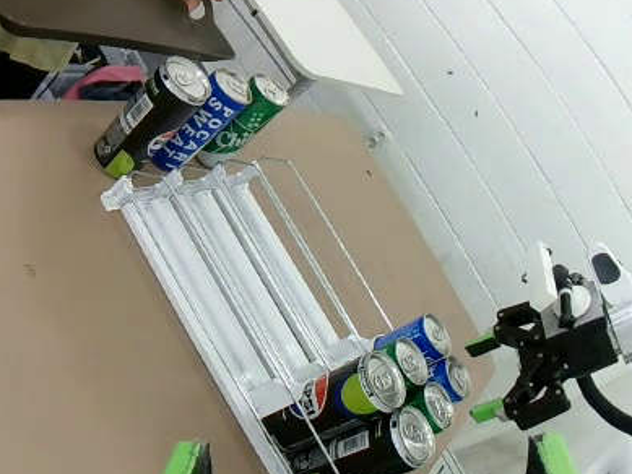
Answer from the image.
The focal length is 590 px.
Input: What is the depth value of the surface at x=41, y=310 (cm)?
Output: About 44.6 cm.
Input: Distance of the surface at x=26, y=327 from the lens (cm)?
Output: About 42.8 cm.
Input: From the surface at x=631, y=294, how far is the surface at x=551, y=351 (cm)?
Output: About 9.7 cm.
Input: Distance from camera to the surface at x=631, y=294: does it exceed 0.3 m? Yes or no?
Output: Yes.
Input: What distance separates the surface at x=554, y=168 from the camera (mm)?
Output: About 1830 mm.
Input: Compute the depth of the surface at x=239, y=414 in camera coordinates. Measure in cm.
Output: About 54.4 cm.
